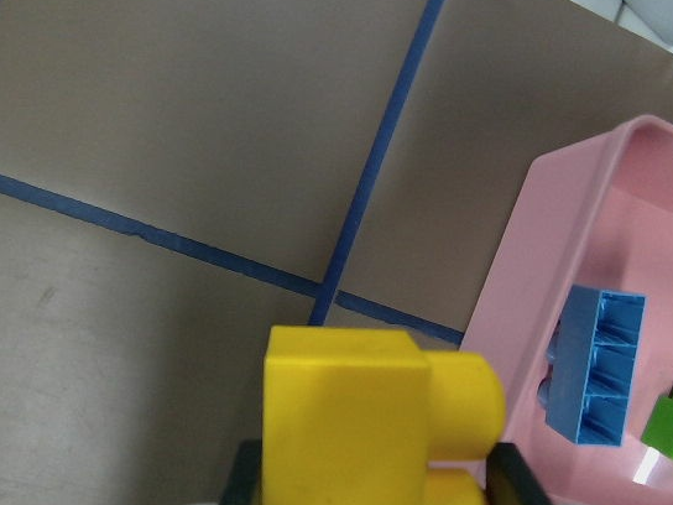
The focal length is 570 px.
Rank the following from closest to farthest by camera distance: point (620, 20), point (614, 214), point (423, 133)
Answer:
point (423, 133)
point (614, 214)
point (620, 20)

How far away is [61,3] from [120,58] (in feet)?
0.142

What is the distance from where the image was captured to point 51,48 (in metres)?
0.329

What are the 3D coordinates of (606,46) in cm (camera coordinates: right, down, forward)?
(18.4, -14.1, 39.2)

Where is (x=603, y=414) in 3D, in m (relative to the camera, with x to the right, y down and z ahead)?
(0.167, 0.101, 0.358)

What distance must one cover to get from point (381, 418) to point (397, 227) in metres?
0.252

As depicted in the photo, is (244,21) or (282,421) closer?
(282,421)

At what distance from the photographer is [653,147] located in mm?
315

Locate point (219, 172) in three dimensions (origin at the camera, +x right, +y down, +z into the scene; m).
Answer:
(-0.071, -0.049, 0.351)

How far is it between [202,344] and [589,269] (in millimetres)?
267

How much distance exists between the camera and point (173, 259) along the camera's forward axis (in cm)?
35.0

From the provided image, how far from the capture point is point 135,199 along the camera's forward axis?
1.126 feet

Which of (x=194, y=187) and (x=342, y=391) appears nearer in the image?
(x=342, y=391)

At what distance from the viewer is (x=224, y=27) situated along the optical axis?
1.136 ft

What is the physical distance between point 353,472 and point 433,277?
0.852 ft

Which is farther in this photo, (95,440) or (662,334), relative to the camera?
(662,334)

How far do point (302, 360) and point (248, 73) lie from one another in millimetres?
263

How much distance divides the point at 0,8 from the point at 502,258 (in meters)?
0.331

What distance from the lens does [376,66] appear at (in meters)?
0.365

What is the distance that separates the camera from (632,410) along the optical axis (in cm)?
41.4

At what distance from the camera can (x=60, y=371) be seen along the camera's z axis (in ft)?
1.122

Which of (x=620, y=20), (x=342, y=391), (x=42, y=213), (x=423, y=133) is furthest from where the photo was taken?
(x=620, y=20)

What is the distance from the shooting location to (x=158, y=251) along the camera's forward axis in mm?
348
